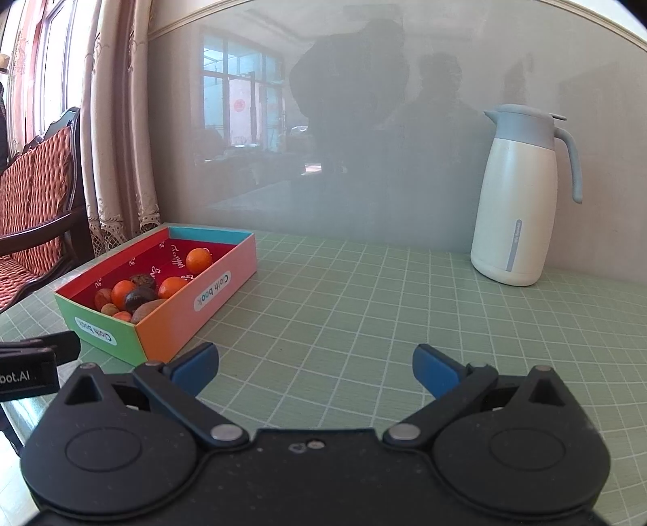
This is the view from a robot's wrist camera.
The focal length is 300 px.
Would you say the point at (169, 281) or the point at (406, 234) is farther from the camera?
the point at (406, 234)
